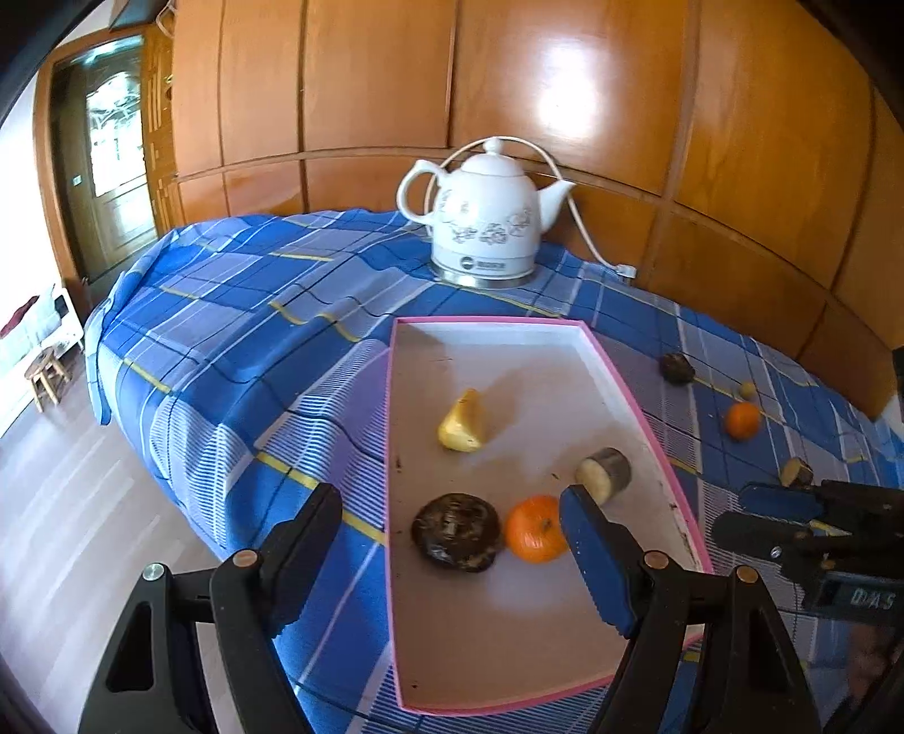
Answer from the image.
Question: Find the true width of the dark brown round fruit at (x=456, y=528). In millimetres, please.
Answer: The dark brown round fruit at (x=456, y=528) is approximately 48 millimetres in width.

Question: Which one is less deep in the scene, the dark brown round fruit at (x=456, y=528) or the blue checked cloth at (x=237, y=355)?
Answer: Comparing how far the dark brown round fruit at (x=456, y=528) and the blue checked cloth at (x=237, y=355) are from the camera, the nearer is the dark brown round fruit.

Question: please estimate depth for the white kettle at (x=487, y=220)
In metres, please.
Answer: The z-distance from the camera to the white kettle at (x=487, y=220) is 0.374 metres.

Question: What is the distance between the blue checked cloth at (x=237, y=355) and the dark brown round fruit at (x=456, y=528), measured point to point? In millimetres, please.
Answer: Measured in 3D, the distance from the blue checked cloth at (x=237, y=355) to the dark brown round fruit at (x=456, y=528) is 273 millimetres.

